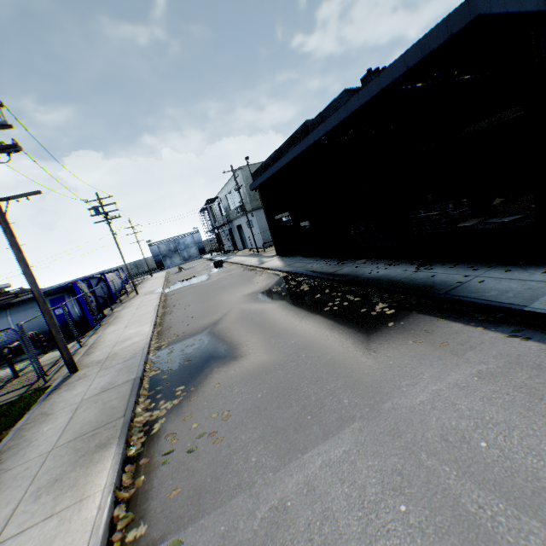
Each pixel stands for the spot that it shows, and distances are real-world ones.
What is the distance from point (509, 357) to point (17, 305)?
21.1m

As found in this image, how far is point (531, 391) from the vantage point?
3707 millimetres

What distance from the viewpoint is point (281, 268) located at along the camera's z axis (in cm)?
1739

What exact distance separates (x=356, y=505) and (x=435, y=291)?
581 cm

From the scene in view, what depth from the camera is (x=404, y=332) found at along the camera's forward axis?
6.10m

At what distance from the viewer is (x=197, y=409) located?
559 cm

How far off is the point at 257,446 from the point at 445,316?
16.2 ft

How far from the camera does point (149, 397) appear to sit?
6652mm

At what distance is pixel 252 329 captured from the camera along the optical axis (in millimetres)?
9016

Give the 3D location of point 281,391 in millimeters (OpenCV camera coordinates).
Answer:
(175, 2309, 5336)

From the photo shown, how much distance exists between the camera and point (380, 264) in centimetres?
1132

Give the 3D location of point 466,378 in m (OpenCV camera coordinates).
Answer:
(3.02, 1.65, 4.27)

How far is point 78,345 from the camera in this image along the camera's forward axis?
12.5 meters

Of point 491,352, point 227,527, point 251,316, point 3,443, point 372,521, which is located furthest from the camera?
point 251,316

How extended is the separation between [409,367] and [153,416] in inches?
205

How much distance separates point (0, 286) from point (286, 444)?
8595cm

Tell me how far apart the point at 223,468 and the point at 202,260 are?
48.8 meters

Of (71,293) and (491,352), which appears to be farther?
(71,293)

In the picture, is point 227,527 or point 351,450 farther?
point 351,450

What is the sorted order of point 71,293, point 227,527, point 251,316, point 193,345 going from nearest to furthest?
1. point 227,527
2. point 193,345
3. point 251,316
4. point 71,293

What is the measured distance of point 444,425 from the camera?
11.8 ft

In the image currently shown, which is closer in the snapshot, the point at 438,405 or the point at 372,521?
the point at 372,521

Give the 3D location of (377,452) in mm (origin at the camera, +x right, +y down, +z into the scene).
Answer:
(1341, 2304, 3502)
